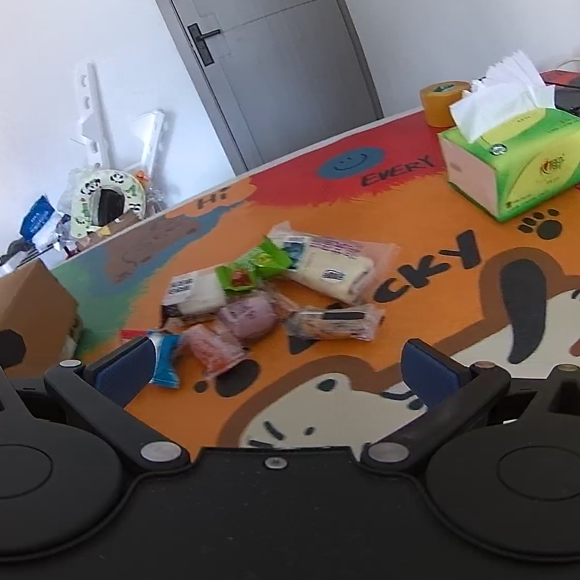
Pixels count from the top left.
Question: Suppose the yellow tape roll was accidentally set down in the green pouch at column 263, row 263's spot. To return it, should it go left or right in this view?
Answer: Right.

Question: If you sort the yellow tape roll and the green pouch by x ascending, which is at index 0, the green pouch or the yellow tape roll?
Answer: The green pouch.

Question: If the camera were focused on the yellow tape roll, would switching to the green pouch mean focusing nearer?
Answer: Yes.

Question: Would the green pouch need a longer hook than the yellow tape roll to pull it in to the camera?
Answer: No.

